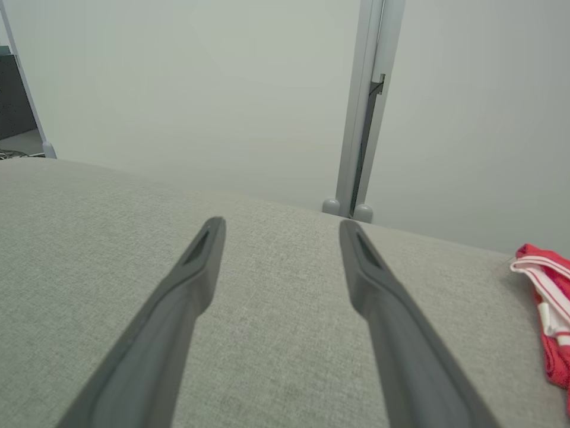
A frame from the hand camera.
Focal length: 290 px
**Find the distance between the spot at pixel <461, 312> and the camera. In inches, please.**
8.6

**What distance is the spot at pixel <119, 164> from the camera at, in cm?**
85.2

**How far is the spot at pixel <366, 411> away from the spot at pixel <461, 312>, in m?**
0.116

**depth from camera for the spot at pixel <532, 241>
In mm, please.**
520

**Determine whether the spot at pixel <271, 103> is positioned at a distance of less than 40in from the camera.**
yes

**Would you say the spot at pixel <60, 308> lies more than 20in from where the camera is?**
no

